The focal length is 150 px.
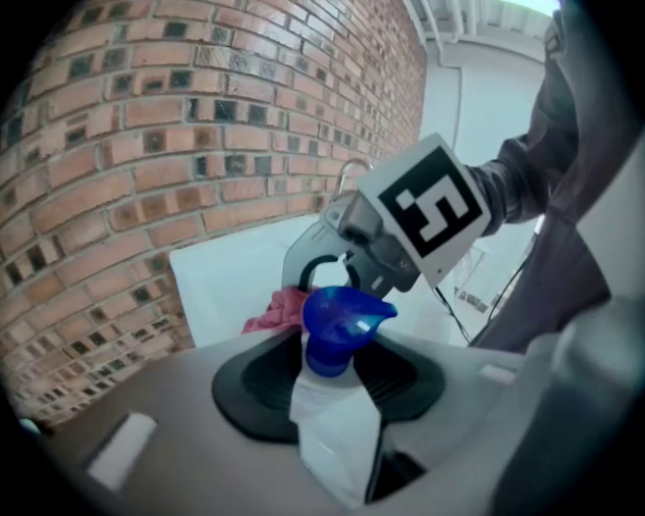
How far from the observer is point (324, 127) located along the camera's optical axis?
421mm

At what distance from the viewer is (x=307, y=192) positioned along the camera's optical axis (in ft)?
1.669

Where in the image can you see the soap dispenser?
(338, 319)

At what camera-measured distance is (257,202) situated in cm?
38.8

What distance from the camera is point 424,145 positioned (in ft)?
0.222

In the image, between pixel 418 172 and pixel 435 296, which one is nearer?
pixel 418 172

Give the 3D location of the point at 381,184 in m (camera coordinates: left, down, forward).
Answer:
(-0.035, -0.044, 0.084)

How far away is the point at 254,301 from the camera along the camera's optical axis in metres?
0.265

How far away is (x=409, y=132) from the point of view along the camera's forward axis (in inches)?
37.86

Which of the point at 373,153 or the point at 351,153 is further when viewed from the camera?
the point at 373,153

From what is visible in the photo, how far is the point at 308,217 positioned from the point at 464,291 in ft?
4.610

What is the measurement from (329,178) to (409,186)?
21.64 inches

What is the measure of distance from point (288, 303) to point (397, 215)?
0.099m

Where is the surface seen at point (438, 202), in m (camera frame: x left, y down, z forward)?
(-0.069, -0.033, 0.076)

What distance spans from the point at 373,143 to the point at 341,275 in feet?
2.414

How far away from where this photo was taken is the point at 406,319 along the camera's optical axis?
26.7 centimetres

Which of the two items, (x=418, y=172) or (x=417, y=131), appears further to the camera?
(x=417, y=131)

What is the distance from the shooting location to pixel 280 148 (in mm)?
359
